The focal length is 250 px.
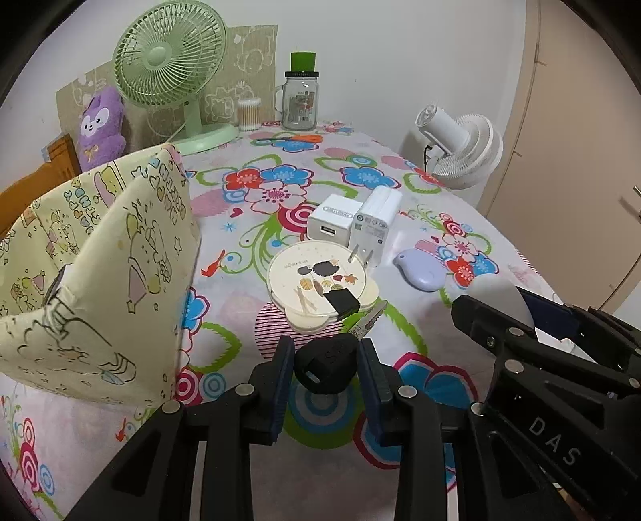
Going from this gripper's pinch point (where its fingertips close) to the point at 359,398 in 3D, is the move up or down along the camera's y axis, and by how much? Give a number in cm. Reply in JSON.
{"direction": "down", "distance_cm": 3.3}

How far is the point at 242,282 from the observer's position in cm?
18.0

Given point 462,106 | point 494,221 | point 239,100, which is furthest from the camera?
point 494,221

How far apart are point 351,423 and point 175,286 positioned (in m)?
0.13

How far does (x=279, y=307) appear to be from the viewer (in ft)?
0.53

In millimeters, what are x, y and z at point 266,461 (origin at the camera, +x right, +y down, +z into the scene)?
(-29, 94, 100)

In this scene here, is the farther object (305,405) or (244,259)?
(244,259)

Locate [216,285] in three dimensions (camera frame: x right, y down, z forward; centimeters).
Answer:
(-8.1, 0.4, 17.6)

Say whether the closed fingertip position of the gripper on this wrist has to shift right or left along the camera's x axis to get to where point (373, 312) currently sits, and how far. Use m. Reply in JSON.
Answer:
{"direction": "right", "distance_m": 0.032}

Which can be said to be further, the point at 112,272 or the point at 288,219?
the point at 288,219

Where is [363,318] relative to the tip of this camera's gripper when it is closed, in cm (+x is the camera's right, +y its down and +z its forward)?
(2.5, -1.1, 1.8)

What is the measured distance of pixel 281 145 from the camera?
0.39 m

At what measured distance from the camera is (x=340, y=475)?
0.10 meters

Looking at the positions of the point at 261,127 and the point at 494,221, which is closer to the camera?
the point at 261,127

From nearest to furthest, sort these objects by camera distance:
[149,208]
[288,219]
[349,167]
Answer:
[149,208]
[288,219]
[349,167]

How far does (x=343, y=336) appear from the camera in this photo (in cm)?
13.4

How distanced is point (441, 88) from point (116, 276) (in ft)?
3.21

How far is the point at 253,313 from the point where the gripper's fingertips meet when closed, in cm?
5.8

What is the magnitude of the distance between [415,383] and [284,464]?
0.09 metres

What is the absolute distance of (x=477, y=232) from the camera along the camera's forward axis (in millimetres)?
248

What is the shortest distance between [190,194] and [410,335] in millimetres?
293

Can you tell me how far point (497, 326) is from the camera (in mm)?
89

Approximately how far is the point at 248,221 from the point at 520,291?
23.7cm

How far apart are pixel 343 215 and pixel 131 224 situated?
159mm

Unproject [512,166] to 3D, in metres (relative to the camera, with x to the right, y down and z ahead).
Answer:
(0.892, -0.538, 0.811)

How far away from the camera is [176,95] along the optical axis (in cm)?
27.2

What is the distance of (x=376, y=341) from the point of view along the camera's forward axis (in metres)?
0.15
